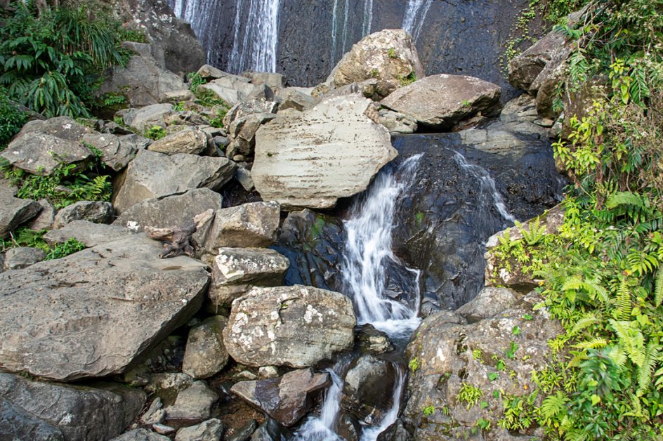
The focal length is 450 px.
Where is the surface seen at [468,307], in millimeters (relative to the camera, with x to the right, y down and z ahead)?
(1572, 998, 5181)

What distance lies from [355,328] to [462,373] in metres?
1.61

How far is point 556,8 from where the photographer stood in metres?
8.52

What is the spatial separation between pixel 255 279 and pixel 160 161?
3.53m

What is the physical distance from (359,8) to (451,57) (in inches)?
142

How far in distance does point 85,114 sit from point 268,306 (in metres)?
7.02

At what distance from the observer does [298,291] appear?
17.8 feet

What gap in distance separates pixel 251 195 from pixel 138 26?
797 cm

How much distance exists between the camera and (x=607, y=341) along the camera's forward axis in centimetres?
383

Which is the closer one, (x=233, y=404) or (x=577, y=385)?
(x=577, y=385)

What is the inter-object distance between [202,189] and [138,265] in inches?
73.7

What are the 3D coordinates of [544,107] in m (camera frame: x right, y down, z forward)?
(4.19, -2.23, 8.86)

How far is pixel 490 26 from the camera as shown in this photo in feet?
40.4

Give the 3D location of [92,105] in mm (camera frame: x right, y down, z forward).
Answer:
(-5486, -2633, 10501)

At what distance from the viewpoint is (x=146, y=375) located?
509 centimetres

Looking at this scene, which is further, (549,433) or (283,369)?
(283,369)

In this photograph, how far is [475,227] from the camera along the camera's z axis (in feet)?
22.6

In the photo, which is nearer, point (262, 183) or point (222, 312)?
point (222, 312)

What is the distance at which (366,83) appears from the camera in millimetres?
11042

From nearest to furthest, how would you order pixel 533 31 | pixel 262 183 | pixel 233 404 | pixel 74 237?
pixel 233 404 → pixel 74 237 → pixel 262 183 → pixel 533 31

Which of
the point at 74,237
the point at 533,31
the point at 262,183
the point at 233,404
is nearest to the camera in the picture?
the point at 233,404

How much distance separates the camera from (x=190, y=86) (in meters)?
12.1

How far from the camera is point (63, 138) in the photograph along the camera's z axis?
26.4ft
